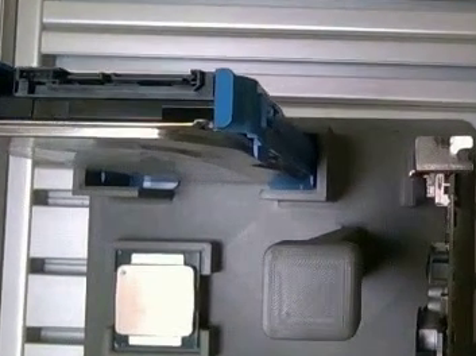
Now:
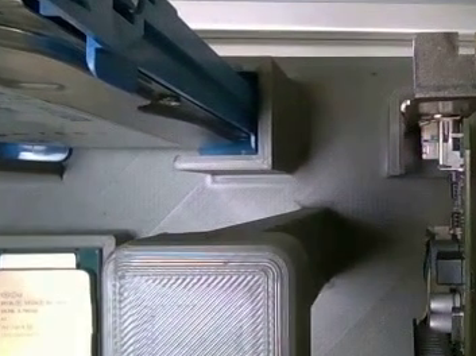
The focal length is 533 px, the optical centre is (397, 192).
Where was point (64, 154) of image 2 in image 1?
[174, 184]
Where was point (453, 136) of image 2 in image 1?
[444, 185]
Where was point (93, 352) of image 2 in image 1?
[194, 325]
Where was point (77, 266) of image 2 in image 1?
[184, 263]
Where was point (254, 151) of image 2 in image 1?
[312, 187]
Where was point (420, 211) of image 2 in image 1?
[427, 231]
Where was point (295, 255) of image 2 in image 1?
[356, 252]
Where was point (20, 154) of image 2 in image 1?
[144, 183]
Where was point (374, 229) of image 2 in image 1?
[393, 244]
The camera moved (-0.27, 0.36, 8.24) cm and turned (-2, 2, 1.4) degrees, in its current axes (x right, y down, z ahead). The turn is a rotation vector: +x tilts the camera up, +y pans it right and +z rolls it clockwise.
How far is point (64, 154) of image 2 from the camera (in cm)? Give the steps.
In image 1: (174, 184)
Lens distortion: too large to triangulate
Depth ≈ 20.8 cm
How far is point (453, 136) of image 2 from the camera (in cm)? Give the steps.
In image 1: (444, 185)
Lens distortion: small
Corrected for the turn = (444, 185) rotated by (2, -2, -1.4) degrees = (425, 165)
Shift in y = 165 - 136 = 29 px
Pixels from centre = 165 - 192 = -27 px
Depth = (focal length · move down - pixels from centre · move ahead) / shift = (533 · 0.36 - (-27) · 8.24) / 29 = (191.88 - (-222.48)) / 29 = 414.36 / 29 = 14.3 cm
